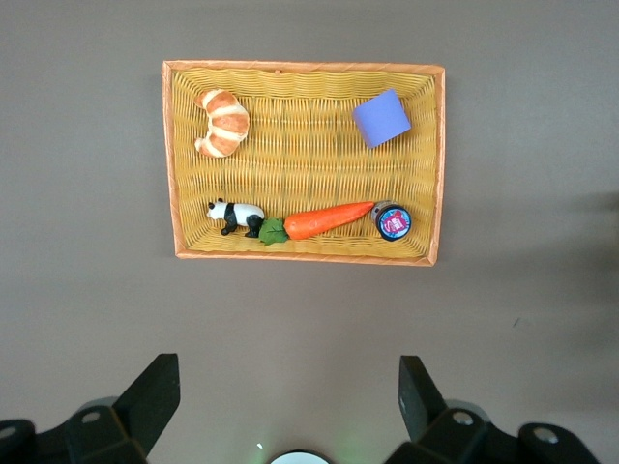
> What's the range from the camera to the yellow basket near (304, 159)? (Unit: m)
0.598
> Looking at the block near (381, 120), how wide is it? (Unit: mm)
66
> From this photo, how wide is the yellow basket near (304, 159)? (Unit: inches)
11.0
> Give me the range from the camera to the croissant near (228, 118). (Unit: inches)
21.4
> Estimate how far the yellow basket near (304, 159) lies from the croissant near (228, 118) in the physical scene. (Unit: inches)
5.1
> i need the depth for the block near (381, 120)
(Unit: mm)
519
